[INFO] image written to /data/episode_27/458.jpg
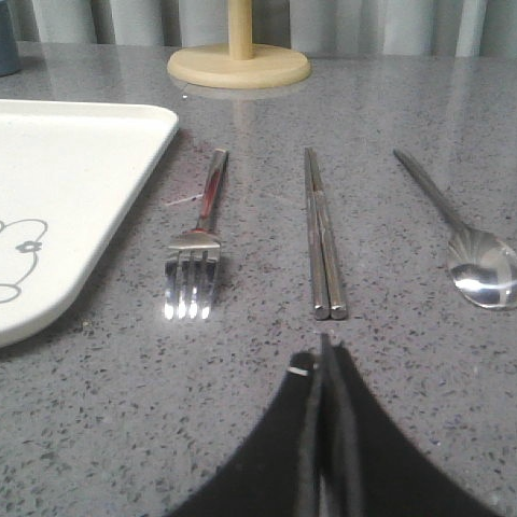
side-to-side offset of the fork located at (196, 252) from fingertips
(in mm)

Left: 58 millimetres.

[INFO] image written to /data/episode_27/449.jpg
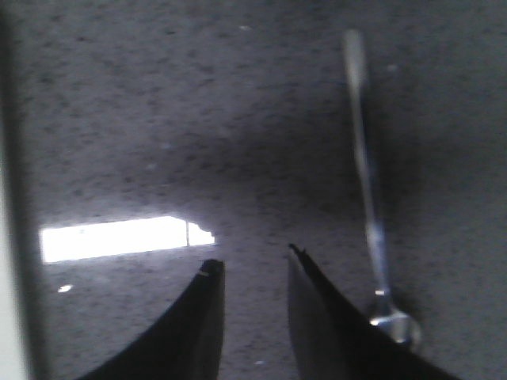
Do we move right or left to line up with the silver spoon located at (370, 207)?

Right.

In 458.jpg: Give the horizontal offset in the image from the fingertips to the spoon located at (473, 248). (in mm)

Right: 79 millimetres.

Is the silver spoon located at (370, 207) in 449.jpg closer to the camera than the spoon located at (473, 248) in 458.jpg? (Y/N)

Y.

